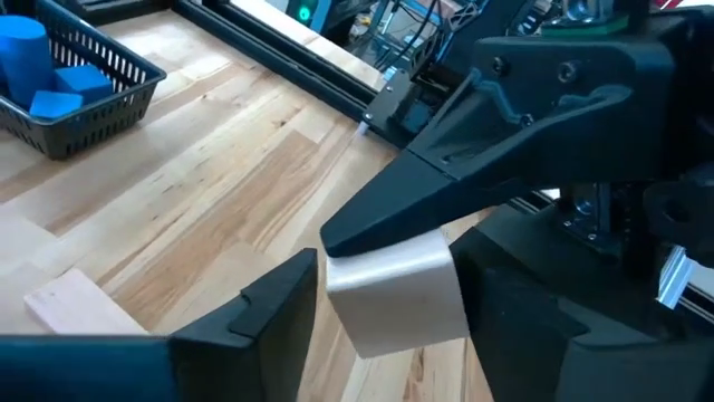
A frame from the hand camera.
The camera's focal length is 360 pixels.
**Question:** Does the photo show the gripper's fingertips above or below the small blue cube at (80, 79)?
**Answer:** Below.

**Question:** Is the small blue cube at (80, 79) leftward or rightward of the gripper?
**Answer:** Left.

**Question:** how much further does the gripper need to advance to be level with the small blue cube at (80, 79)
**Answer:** 21.9 centimeters.

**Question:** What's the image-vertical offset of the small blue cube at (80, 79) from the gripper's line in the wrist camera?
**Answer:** Up by 5.1 centimeters.

